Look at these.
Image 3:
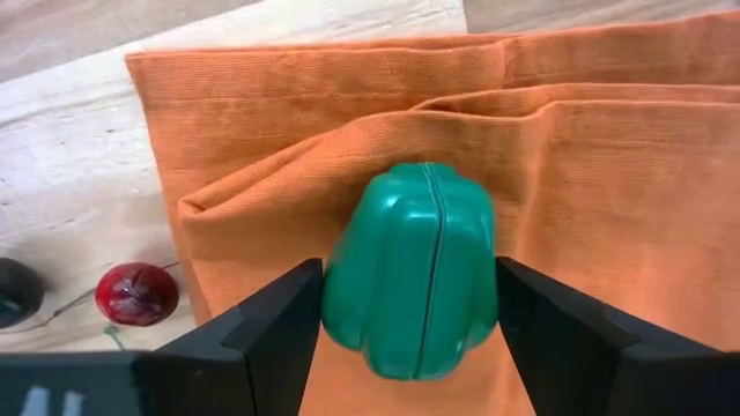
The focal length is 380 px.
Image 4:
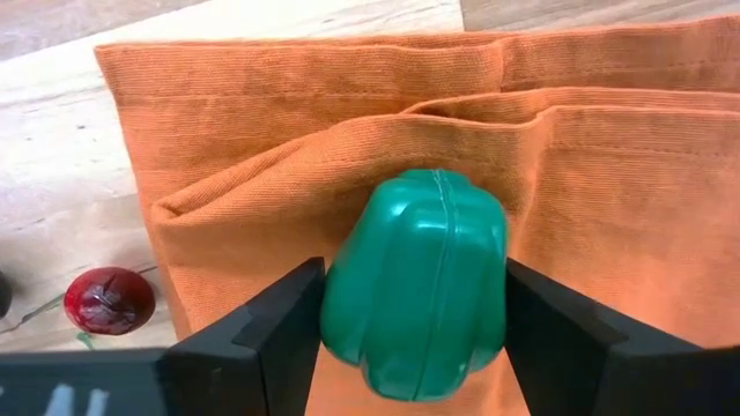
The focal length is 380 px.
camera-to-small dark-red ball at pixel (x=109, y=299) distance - 114 mm
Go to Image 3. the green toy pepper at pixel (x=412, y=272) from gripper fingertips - 26 mm
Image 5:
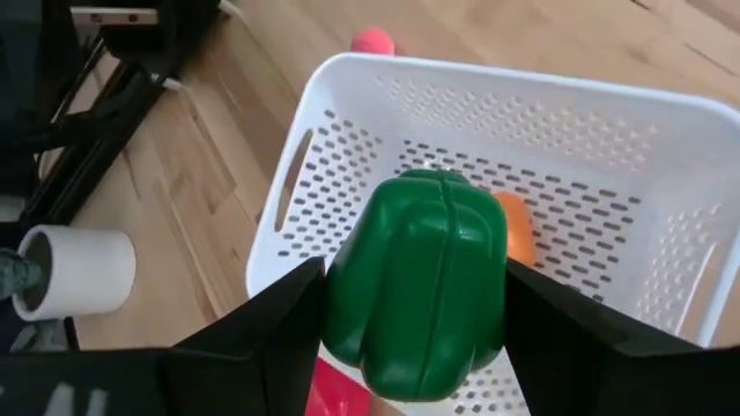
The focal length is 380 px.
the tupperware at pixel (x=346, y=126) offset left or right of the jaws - 30 mm to the left
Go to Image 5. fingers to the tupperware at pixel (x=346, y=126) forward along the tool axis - 143 mm
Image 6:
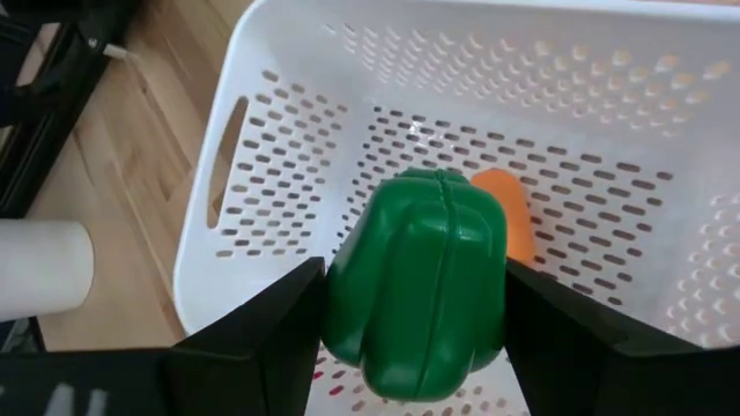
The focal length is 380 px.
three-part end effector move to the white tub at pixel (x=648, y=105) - 82 mm to the right; 44 mm up; 36 mm forward
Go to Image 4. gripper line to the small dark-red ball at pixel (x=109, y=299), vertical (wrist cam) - 10 mm down
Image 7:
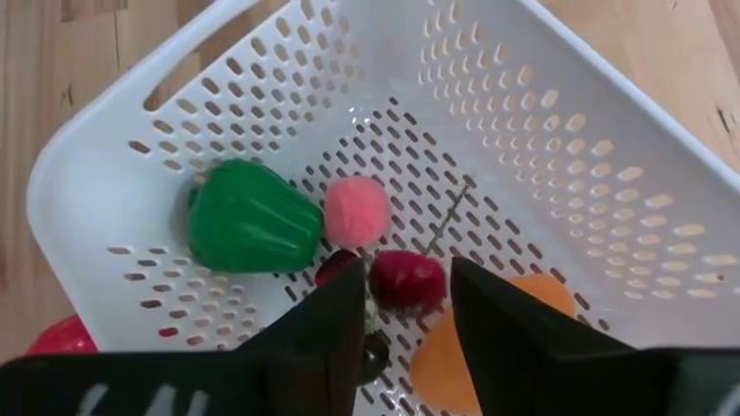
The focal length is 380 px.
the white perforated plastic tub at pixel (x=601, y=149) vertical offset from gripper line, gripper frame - 32 mm up
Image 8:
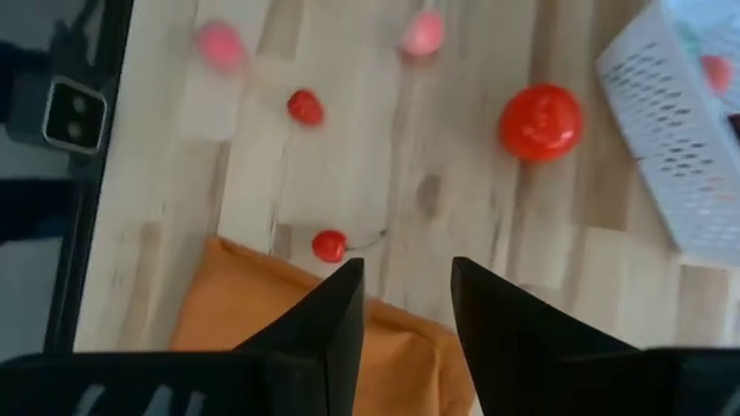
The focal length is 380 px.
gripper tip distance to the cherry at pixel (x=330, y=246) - 162 mm
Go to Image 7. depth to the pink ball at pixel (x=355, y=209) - 158 mm
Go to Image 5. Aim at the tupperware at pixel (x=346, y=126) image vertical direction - Up
